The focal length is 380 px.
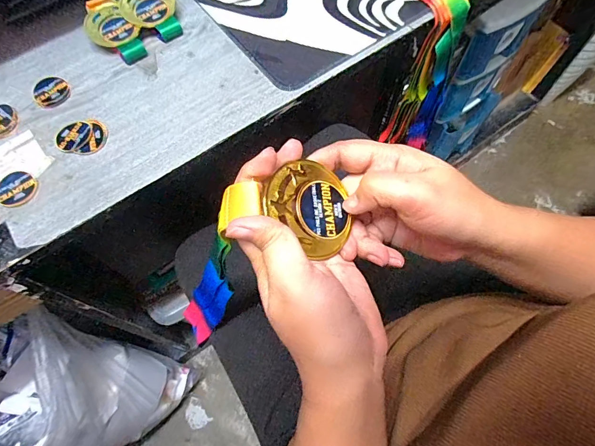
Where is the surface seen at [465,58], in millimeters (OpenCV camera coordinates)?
(319, -313, 720)

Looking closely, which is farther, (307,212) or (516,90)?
(516,90)

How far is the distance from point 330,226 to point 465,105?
2.552 feet

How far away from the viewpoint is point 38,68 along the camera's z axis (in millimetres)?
432

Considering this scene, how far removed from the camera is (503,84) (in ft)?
3.585

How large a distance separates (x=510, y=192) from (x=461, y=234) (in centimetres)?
104.9

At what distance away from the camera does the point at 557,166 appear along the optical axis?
3.753 ft

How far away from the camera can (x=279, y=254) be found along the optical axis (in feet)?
0.661

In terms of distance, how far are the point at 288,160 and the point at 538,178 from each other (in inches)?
45.45

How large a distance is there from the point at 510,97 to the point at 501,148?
0.475 ft

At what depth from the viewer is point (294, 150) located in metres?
0.240

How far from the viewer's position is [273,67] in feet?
1.378

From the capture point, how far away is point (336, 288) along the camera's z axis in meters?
0.198

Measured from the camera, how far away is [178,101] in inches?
16.02

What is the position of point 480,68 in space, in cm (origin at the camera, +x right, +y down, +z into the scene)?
(36.8, -31.0, 76.3)

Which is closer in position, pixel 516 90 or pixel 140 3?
pixel 140 3

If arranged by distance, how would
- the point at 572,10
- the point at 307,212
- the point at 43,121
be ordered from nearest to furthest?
1. the point at 307,212
2. the point at 43,121
3. the point at 572,10

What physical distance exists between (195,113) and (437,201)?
27.9cm

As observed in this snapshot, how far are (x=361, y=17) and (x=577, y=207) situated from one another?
38.16 inches

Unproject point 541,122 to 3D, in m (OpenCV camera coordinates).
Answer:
(0.764, -0.317, 1.197)

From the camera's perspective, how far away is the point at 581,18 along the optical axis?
942 mm

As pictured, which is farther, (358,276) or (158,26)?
(158,26)

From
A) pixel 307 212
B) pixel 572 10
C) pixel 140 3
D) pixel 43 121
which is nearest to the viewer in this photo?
pixel 307 212
